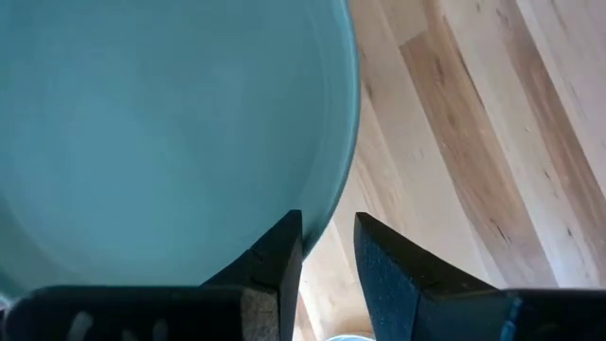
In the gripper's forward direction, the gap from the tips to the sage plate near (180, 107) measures 5.0 cm.
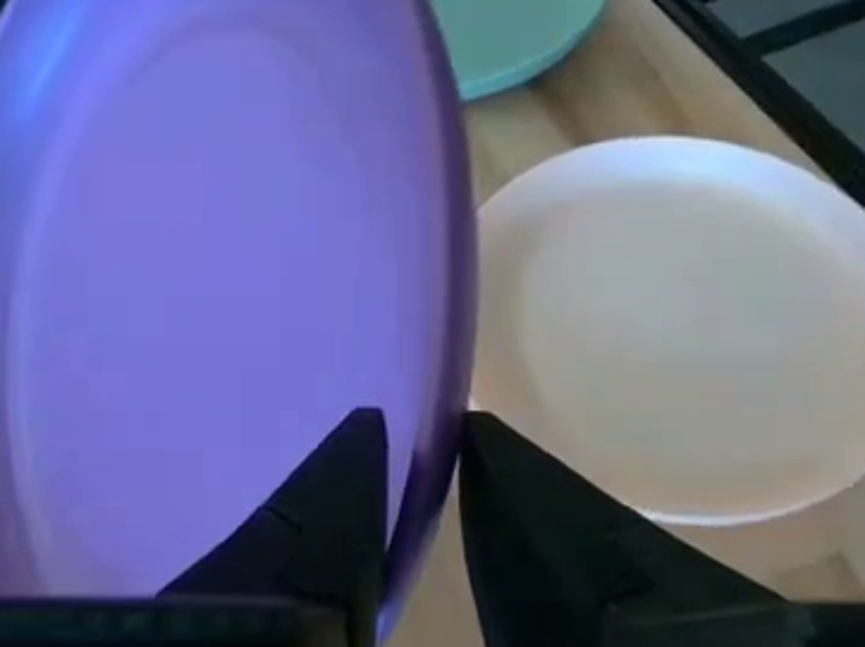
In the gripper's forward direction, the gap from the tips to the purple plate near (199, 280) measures 6.0 cm.
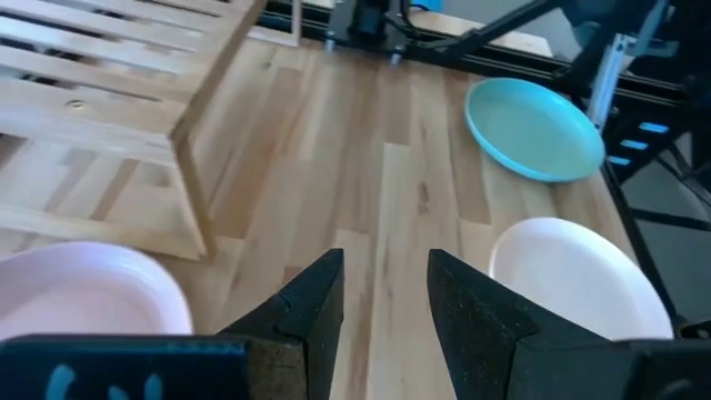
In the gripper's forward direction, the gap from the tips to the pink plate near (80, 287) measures 16.4 cm.
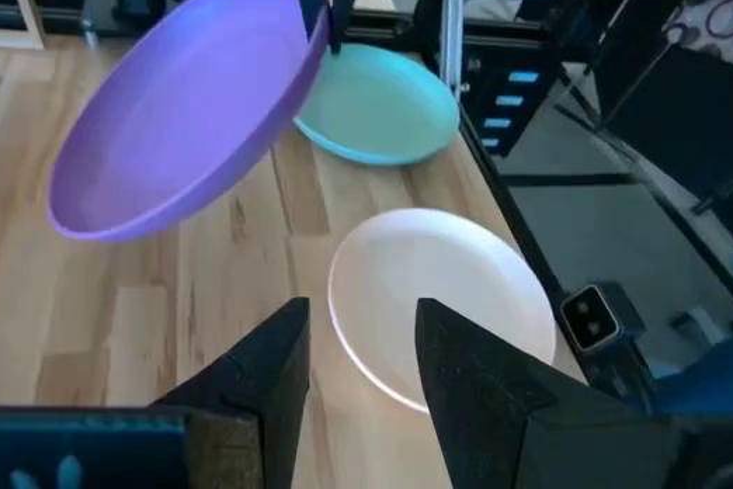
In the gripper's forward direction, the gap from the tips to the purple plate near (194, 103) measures 19.2 cm.
